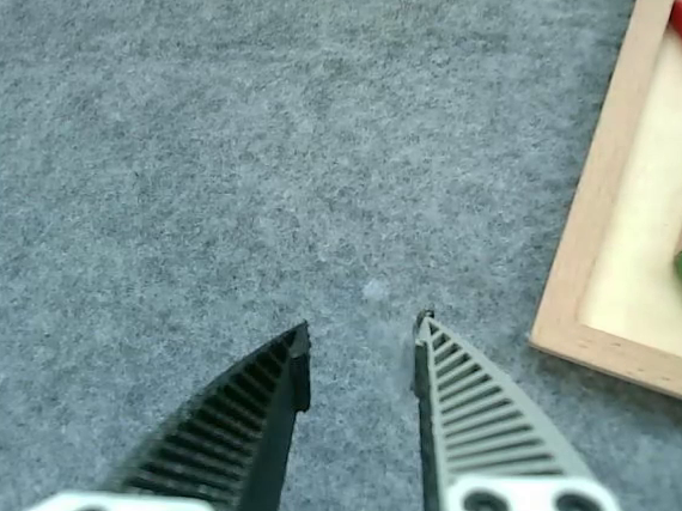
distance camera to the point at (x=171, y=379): 17.8 centimetres
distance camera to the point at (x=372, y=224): 17.4 centimetres
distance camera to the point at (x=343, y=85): 19.1 centimetres
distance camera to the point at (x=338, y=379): 16.2 centimetres
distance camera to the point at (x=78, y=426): 18.3 centimetres
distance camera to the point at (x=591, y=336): 14.1 centimetres
